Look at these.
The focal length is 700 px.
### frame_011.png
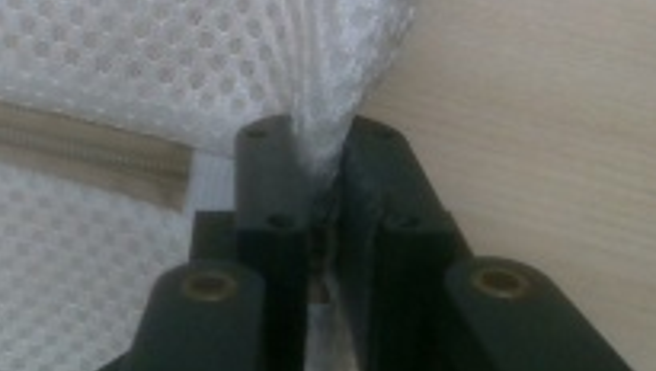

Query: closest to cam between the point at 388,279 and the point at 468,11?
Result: Looks like the point at 388,279.
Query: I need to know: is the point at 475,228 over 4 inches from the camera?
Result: yes
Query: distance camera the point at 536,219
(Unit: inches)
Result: Somewhere near 6.1 inches.
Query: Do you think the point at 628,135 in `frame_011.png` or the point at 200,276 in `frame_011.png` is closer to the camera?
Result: The point at 200,276 in `frame_011.png`, by the look of it.
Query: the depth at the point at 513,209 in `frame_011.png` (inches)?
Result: Somewhere near 6.1 inches.
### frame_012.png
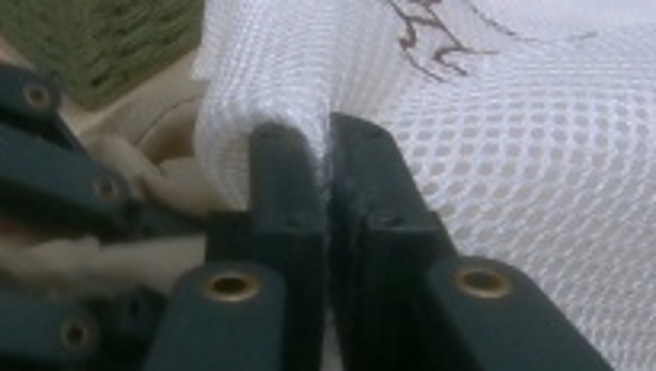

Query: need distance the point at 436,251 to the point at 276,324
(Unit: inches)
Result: It comes to 1.0 inches.
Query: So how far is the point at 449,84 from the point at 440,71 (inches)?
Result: The distance is about 0.2 inches.
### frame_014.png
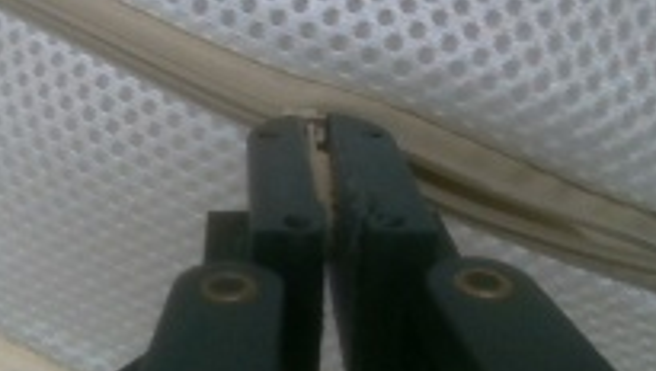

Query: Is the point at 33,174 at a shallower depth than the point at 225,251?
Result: no
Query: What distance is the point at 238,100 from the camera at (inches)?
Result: 4.3 inches or so.
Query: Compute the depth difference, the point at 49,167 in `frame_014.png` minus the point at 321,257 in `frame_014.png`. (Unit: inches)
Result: By about 1.7 inches.
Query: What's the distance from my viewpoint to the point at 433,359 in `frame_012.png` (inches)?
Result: The point at 433,359 in `frame_012.png` sits about 3.2 inches away.
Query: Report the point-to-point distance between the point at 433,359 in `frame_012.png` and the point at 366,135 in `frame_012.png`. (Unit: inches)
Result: approx 1.8 inches
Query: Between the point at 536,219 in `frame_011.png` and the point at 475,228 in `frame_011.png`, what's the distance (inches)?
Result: 0.5 inches
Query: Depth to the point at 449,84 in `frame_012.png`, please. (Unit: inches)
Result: Estimated at 6.1 inches.
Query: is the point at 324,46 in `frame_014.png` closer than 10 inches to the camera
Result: yes
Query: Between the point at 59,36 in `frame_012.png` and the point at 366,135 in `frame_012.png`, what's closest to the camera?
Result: Going with the point at 366,135 in `frame_012.png`.
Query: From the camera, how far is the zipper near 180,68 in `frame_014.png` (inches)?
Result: The camera is 4.3 inches from the zipper near 180,68 in `frame_014.png`.
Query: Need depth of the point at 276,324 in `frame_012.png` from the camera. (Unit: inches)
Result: Maybe 3.0 inches.
